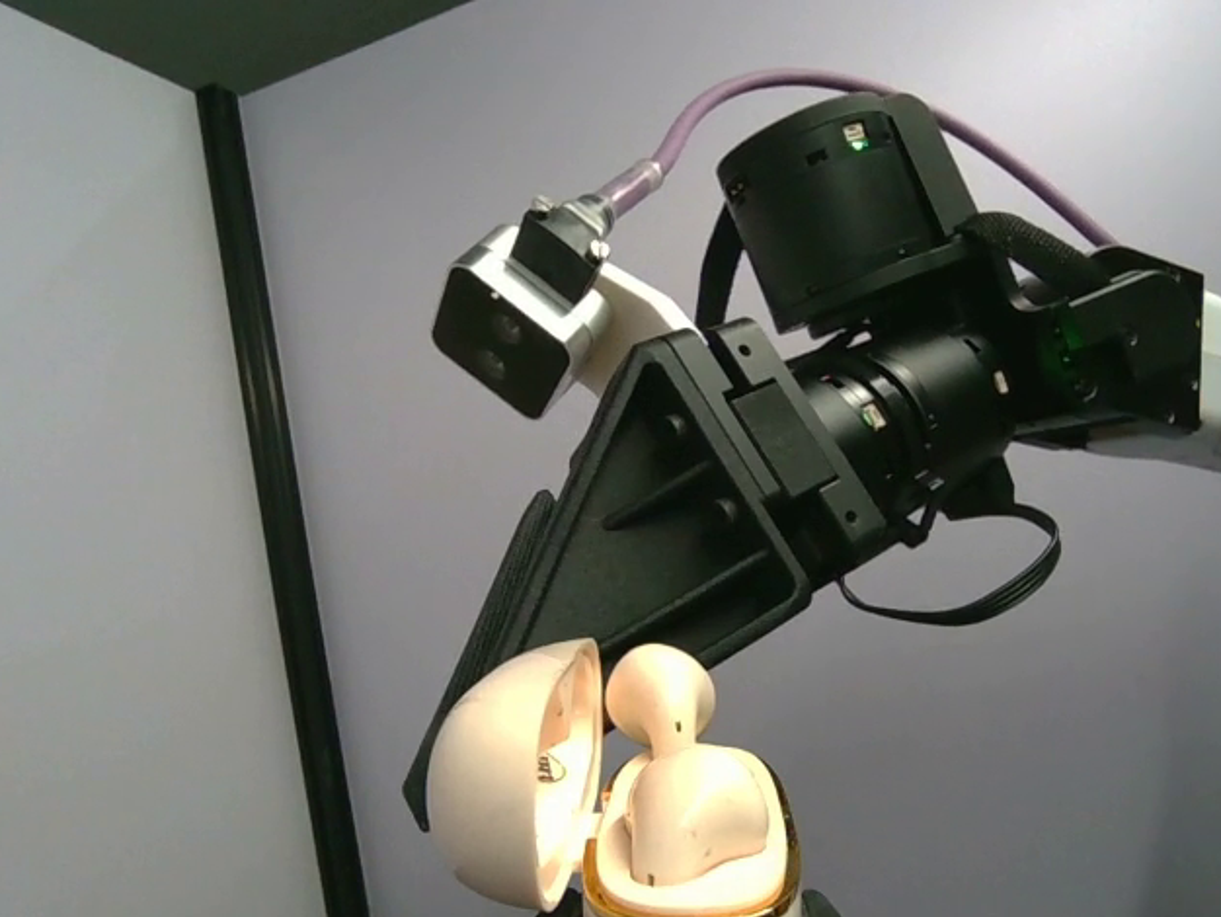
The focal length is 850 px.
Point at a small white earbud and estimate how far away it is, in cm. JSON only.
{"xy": [699, 818], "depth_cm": 7.9}
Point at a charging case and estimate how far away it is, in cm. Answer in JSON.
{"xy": [527, 830], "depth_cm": 7.5}
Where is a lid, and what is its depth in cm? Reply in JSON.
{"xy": [521, 740], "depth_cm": 7.7}
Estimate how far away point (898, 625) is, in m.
0.670
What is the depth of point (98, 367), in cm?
70.1
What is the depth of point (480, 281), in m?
0.217
